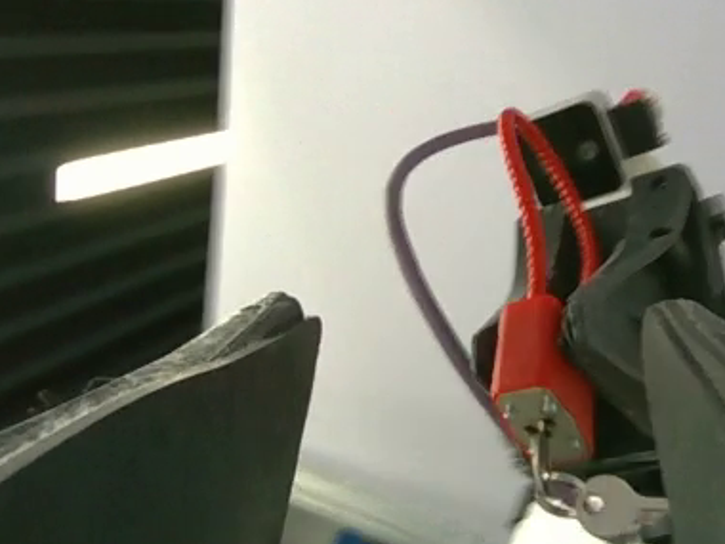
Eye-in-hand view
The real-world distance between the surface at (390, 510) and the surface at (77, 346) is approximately 242.2 centimeters.
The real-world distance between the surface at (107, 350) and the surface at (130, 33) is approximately 119.6 centimeters.
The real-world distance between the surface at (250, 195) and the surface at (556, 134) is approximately 66.5 centimeters.
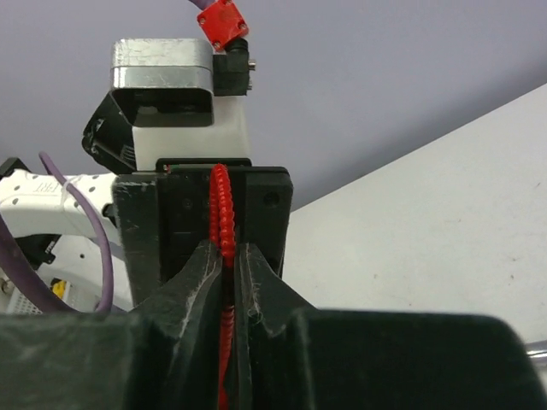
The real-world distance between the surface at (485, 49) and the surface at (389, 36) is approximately 18.1 centimeters.
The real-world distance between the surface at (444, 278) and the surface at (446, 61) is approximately 38.9 centimeters.
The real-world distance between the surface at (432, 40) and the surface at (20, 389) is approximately 75.1 centimeters.
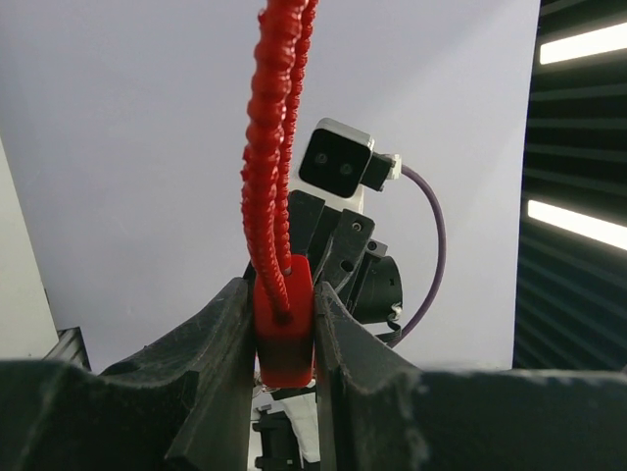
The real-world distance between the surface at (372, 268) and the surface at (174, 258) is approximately 53.0 centimeters.
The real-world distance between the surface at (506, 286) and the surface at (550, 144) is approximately 201.3 centimeters.
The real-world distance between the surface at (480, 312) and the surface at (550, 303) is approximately 223.0 centimeters.
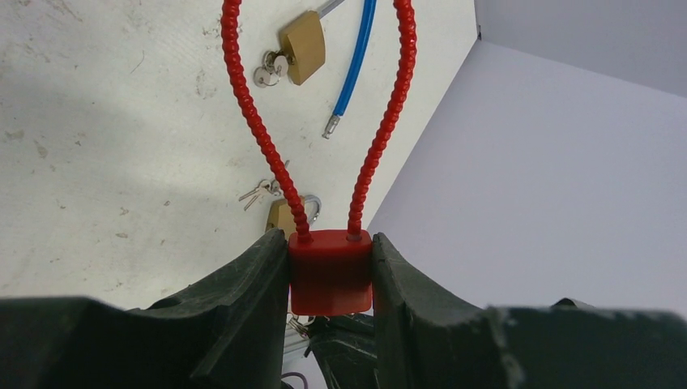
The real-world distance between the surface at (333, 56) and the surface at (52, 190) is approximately 29.9 centimeters.
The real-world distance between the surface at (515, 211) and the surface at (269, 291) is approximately 70.5 centimeters.
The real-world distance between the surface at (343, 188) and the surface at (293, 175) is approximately 14.1 centimeters.
